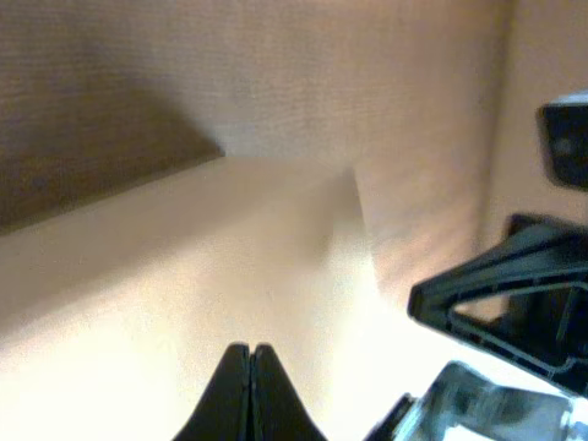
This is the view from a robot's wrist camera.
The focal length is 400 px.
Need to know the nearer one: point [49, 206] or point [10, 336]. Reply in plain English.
Pretty sure it's point [10, 336].
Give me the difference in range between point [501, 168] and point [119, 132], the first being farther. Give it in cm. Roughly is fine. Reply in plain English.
It's 62 centimetres deeper.
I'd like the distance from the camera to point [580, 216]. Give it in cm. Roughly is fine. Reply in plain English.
Around 79 centimetres.
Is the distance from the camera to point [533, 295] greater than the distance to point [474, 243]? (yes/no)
no
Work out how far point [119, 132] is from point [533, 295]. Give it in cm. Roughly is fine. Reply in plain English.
Straight line: 23 centimetres.
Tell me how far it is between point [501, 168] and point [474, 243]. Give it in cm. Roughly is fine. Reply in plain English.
16 centimetres or so.
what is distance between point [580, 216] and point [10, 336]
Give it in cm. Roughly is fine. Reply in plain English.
Roughly 92 centimetres.
